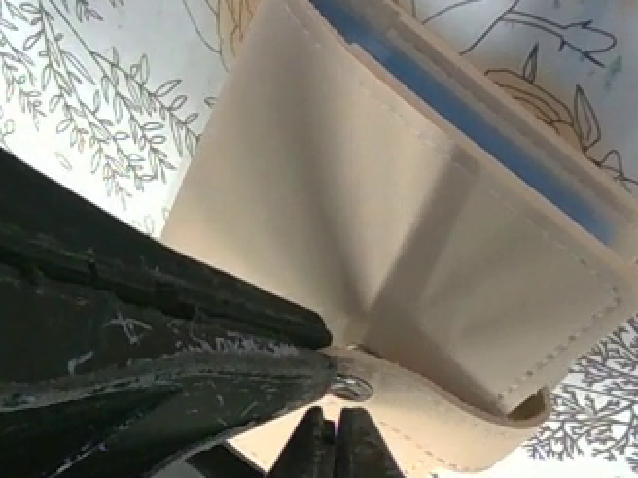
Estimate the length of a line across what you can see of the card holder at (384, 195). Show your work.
Real size: about 7.1 cm
Opposite edges: (222, 91), (564, 370)
Size in pixels = sqrt((564 - 222)^2 + (370 - 91)^2) = 441 px
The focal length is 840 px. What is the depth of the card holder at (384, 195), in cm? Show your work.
Depth = focal length * real size / size in pixels = 840 * 7.1 / 441 = 13.5 cm
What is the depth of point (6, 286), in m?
0.09
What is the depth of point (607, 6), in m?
0.12
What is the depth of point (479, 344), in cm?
13.8
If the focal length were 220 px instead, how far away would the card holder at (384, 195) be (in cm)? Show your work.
Depth = focal length * real size / size in pixels = 220 * 7.1 / 441 = 3.5 cm
